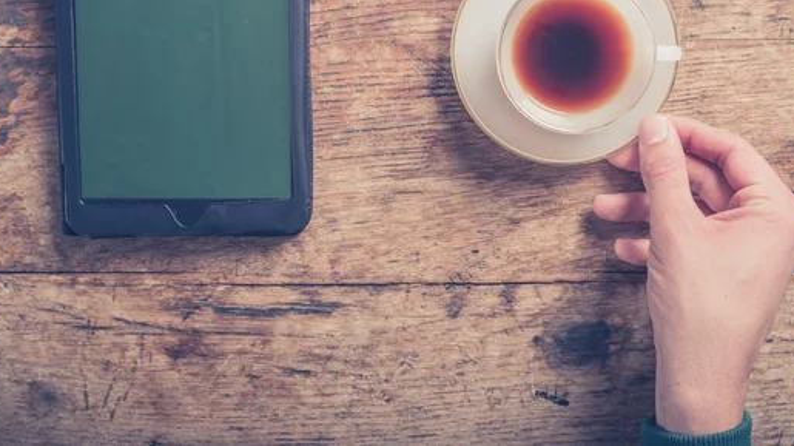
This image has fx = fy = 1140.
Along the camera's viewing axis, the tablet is 642mm out.
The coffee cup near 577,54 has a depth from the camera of 635mm.
